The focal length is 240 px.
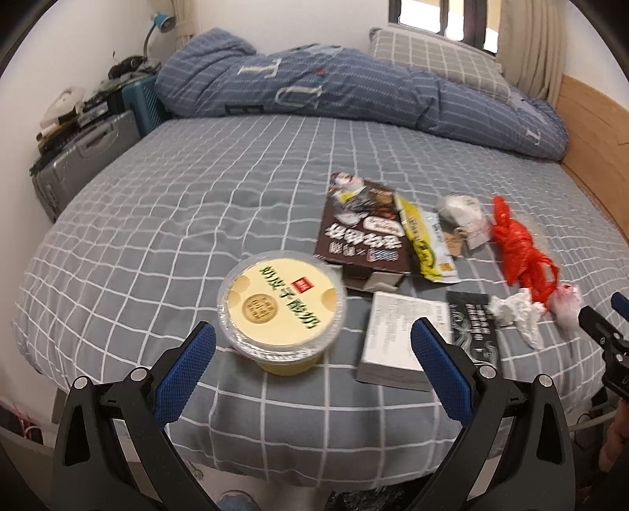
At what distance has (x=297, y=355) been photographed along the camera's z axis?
0.136 meters

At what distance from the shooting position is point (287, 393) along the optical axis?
0.558 feet

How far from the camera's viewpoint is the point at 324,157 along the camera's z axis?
47.7 centimetres

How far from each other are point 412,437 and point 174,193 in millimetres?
481

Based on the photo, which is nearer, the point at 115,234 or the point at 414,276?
the point at 414,276

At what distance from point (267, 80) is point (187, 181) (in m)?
0.513

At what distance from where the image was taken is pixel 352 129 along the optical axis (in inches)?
25.35

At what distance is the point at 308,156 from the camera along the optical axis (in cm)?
48.2

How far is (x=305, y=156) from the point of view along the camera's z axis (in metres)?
0.482

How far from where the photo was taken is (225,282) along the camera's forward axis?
0.163 meters

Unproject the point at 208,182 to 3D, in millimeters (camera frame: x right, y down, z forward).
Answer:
(-190, -139, 397)

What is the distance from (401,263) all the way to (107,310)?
334mm

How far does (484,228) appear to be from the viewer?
0.287 m

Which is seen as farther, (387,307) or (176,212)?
(176,212)

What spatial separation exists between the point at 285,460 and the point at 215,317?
0.476ft

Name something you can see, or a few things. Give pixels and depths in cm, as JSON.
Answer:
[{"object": "yellow lidded plastic cup", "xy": [281, 310], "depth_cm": 15.2}]

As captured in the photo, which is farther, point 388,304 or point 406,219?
point 406,219

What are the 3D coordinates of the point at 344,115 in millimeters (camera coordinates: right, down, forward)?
(107, -473, 700)
